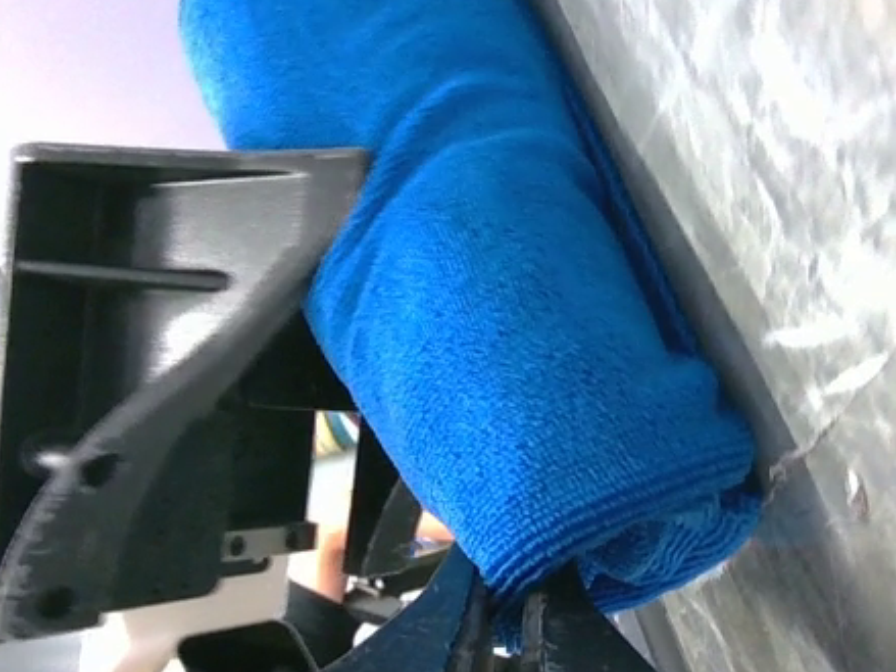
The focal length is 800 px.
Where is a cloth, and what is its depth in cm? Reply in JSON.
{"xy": [494, 315], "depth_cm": 11.9}
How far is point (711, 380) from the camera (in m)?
0.12
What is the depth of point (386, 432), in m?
0.14
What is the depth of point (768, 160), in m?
0.08
